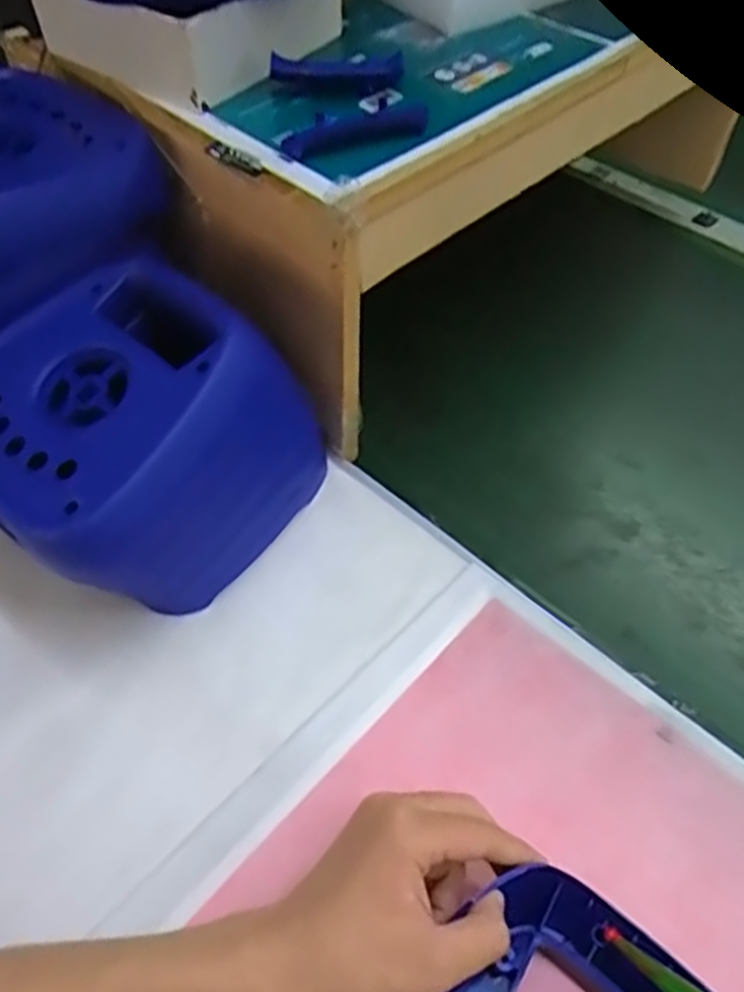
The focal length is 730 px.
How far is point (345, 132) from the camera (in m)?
0.418
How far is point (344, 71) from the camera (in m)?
0.451
